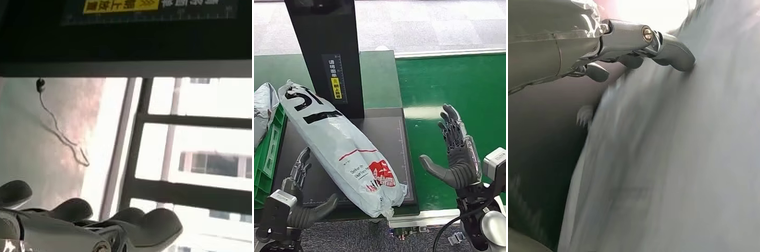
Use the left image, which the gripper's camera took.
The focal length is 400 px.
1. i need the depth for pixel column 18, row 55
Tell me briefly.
0.490 m from the camera.
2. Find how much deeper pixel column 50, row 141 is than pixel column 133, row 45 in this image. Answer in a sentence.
It's 0.285 m deeper.
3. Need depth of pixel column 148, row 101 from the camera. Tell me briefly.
3.758 m, roughly.
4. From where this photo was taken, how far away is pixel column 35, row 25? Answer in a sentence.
It's about 0.502 m away.
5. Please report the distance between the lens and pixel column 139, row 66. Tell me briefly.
Approximately 0.445 m.
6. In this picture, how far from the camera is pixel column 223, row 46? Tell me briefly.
Maybe 0.417 m.
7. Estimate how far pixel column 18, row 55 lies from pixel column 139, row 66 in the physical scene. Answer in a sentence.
The distance is about 0.159 m.
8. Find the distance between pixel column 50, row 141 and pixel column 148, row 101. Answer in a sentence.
I get 3.053 m.
